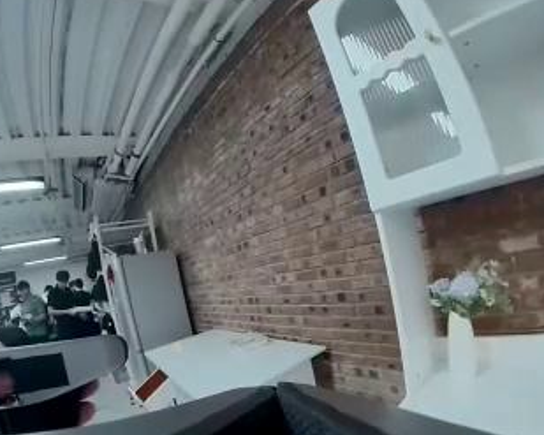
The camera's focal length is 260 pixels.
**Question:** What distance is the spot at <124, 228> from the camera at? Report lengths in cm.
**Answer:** 257.5 centimetres.

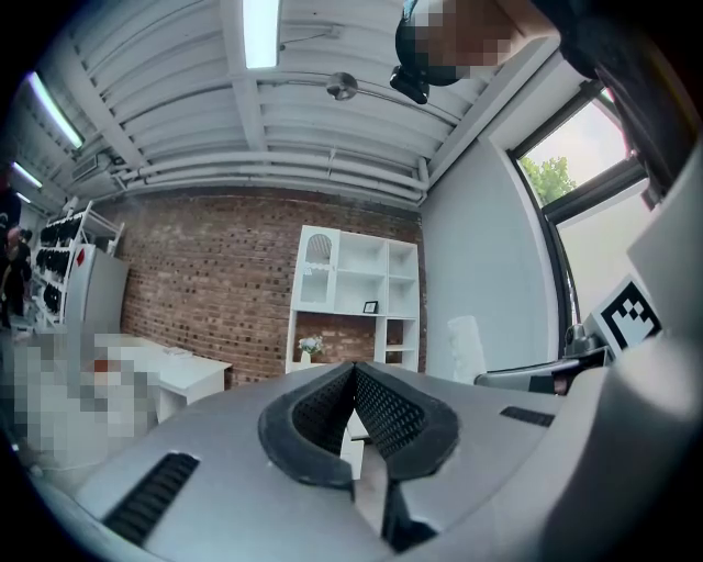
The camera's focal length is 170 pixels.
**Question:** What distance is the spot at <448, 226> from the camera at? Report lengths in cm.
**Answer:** 146.5 centimetres.

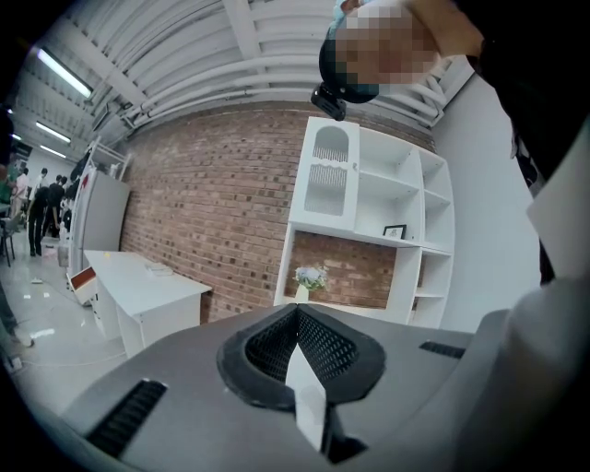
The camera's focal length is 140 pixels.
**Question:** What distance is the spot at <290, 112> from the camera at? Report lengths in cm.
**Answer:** 104.1 centimetres.

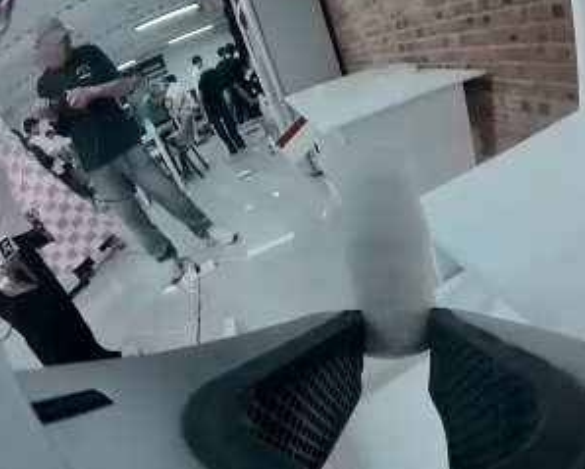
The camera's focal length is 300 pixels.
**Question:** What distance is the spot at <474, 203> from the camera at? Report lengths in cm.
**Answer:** 26.9 centimetres.

